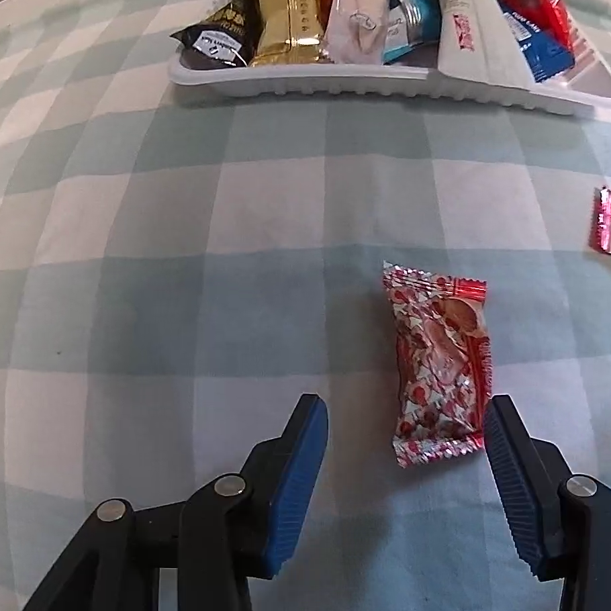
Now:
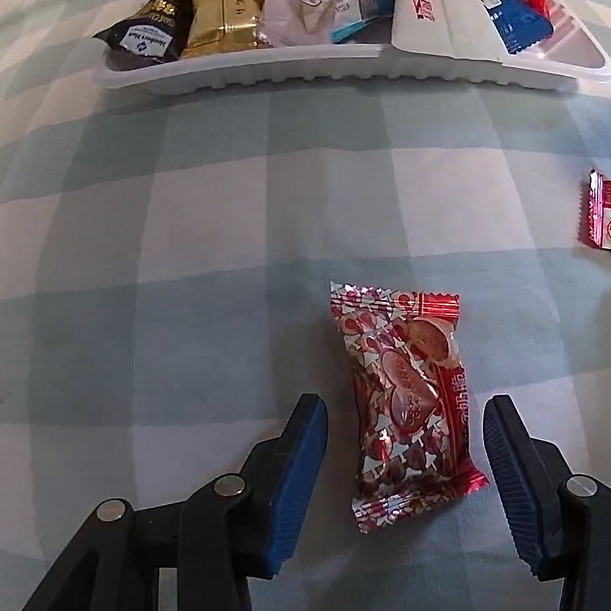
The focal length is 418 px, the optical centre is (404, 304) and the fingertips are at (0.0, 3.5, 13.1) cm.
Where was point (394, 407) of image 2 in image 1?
[433, 361]
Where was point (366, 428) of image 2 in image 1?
[408, 378]
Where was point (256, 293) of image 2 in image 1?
[313, 268]
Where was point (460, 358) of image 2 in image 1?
[487, 330]
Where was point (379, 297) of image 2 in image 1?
[421, 277]
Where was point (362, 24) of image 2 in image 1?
[409, 48]
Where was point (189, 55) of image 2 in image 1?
[258, 63]
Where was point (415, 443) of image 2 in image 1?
[448, 394]
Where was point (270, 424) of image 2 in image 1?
[322, 380]
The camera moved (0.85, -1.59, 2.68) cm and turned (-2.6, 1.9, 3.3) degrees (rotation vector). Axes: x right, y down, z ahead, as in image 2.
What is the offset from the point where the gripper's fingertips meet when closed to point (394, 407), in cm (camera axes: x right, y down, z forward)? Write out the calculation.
In image 1: (433, 361)
Lens distortion: small
Without the rotation = (433, 361) rotated by (2.6, -1.9, -3.3) degrees = (422, 340)
Disparity in y = 340 − 407 = -67 px
Pixels from centre = 340 − 304 = 36 px
Depth = (focal length × move down − pixels from centre × move ahead) ÷ disparity = (418 × (-1.59) − 36 × 2.68) ÷ (-67) = (-664.62 − 96.48) ÷ (-67) = -761.1 ÷ (-67) = 11.4 cm
Right of the camera = (x − centre x) × depth ÷ focal length = (394 − 404) × 11.4 ÷ 418 = -0.3 cm
Down from the camera = (y − centre y) × depth ÷ focal length = (407 − 304) × 11.4 ÷ 418 = 2.8 cm
Offset = (right, down, depth) − fingertips = (-0.3, 2.8, 11.4) − (0.0, 3.5, 13.1) = (-0.3, -0.7, -1.7) cm
Between the fingers? maybe
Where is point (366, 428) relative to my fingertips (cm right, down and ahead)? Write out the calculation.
In image 1: (408, 378)
Lens distortion: small
Without the rotation = (408, 378) rotated by (2.6, -1.9, -3.3) degrees = (398, 359)
Disparity in y = 359 − 428 = -69 px
Pixels from centre = 359 − 304 = 55 px
Depth = (focal length × move down − pixels from centre × move ahead) ÷ disparity = (418 × (-1.59) − 55 × 2.68) ÷ (-69) = (-664.62 − 147.4) ÷ (-69) = -812.02 ÷ (-69) = 11.8 cm
Right of the camera = (x − centre x) × depth ÷ focal length = (366 − 404) × 11.8 ÷ 418 = -1.1 cm
Down from the camera = (y − centre y) × depth ÷ focal length = (428 − 304) × 11.8 ÷ 418 = 3.5 cm
Offset = (right, down, depth) − fingertips = (-1.1, 3.5, 11.8) − (0.0, 3.5, 13.1) = (-1.1, 0.0, -1.3) cm
Between the fingers? yes
